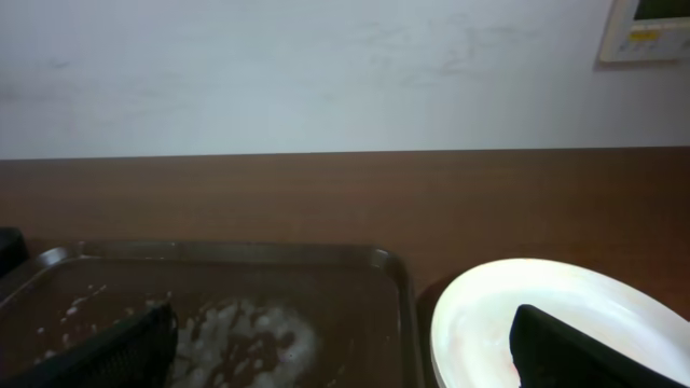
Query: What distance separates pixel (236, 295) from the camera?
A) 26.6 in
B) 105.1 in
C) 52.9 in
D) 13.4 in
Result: D
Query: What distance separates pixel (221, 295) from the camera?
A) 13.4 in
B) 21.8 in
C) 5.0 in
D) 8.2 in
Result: A
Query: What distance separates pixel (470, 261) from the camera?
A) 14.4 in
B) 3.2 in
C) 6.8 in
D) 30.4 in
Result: A
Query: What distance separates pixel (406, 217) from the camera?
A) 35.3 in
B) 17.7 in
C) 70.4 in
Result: B
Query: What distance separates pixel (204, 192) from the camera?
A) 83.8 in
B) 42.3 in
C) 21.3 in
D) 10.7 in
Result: C
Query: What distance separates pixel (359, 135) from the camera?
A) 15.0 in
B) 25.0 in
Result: B
